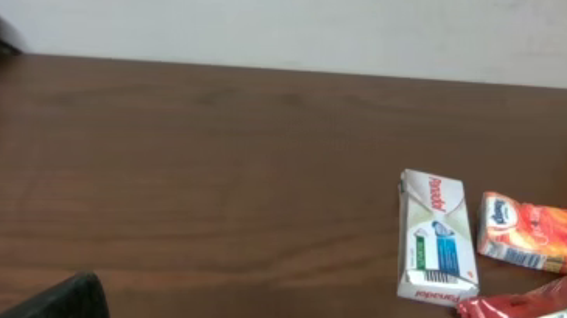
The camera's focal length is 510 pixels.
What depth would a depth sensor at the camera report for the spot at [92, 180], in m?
0.410

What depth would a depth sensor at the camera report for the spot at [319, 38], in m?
0.605

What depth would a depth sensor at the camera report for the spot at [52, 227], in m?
0.365

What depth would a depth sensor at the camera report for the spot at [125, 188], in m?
0.406

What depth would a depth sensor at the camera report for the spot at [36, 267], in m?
0.333

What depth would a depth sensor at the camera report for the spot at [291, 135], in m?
0.493

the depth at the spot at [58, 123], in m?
0.474

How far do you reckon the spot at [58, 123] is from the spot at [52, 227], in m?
0.141

